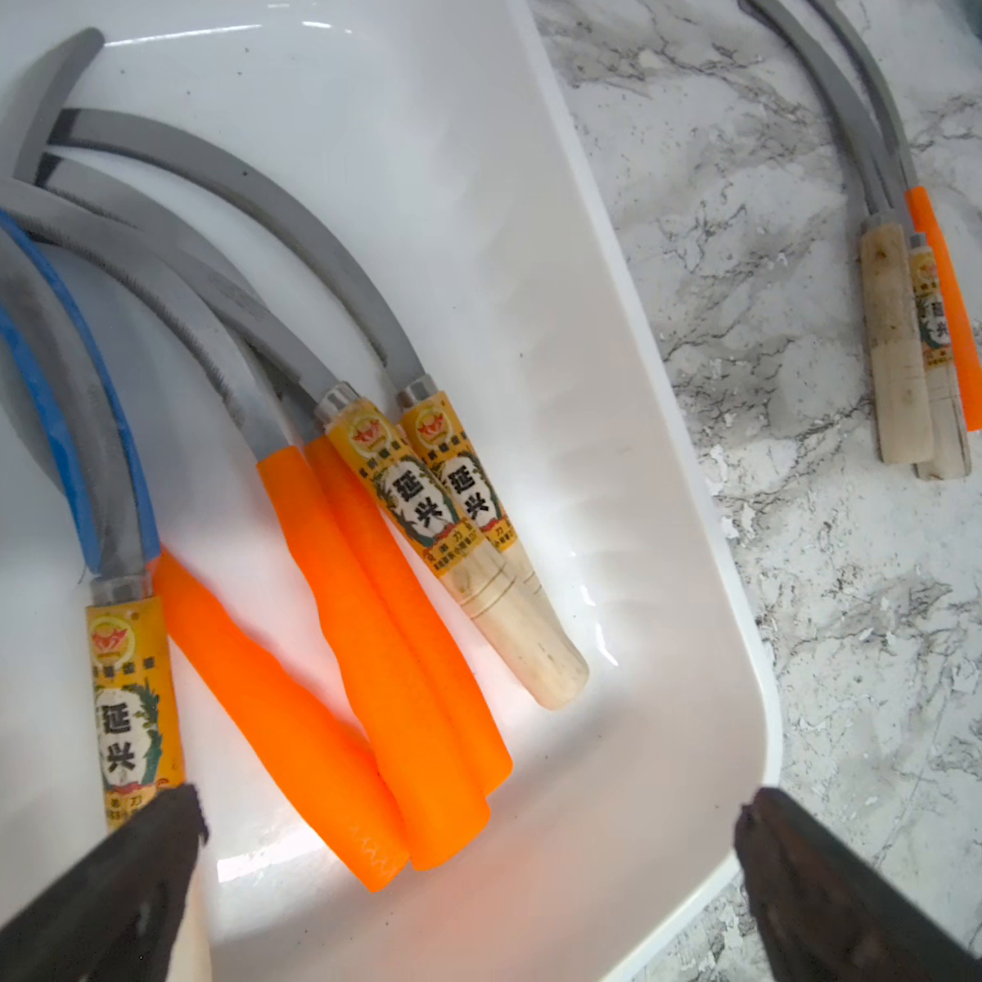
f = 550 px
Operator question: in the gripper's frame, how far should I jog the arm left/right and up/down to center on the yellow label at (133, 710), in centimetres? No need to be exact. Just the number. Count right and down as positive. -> (-10, 4)
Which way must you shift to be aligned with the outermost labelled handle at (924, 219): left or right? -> right
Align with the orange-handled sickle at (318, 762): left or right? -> left
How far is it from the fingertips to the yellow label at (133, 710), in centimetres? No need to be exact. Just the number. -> 12
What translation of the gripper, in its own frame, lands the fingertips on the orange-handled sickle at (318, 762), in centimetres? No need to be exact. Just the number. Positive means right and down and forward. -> (-5, 7, 7)
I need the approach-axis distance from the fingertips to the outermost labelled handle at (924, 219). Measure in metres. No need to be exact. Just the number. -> 0.31
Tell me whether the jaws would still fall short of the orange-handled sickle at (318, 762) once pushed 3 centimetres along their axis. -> Yep
